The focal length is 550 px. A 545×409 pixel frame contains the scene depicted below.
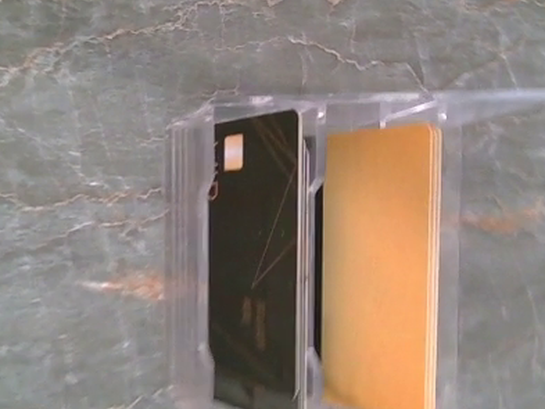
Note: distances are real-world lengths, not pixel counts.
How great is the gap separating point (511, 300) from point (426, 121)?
0.08 meters

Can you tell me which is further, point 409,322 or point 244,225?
point 244,225

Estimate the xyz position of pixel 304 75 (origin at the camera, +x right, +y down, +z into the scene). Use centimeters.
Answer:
(1.2, -4.8, 21.0)

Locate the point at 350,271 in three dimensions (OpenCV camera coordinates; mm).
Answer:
(23, 20, 166)

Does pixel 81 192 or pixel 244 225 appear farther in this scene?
pixel 81 192

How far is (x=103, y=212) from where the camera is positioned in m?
0.20

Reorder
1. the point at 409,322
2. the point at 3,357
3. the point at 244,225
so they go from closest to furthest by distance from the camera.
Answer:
the point at 409,322 → the point at 244,225 → the point at 3,357

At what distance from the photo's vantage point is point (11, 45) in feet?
0.67

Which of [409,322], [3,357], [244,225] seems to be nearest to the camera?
[409,322]

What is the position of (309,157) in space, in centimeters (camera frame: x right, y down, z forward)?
(1.1, -1.4, 16.2)

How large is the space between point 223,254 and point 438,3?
127mm

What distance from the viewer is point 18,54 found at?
0.666ft

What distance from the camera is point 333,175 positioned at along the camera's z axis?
171 mm

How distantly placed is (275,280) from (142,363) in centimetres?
7.2

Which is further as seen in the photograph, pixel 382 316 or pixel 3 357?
pixel 3 357

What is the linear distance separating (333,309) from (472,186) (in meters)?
0.08

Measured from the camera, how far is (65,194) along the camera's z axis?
7.97 inches

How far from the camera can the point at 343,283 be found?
0.17 metres

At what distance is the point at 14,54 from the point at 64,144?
0.04 metres

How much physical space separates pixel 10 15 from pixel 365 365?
6.99 inches

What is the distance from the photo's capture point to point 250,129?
0.17 metres

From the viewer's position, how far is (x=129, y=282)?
203 mm

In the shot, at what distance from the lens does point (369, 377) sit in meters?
0.16
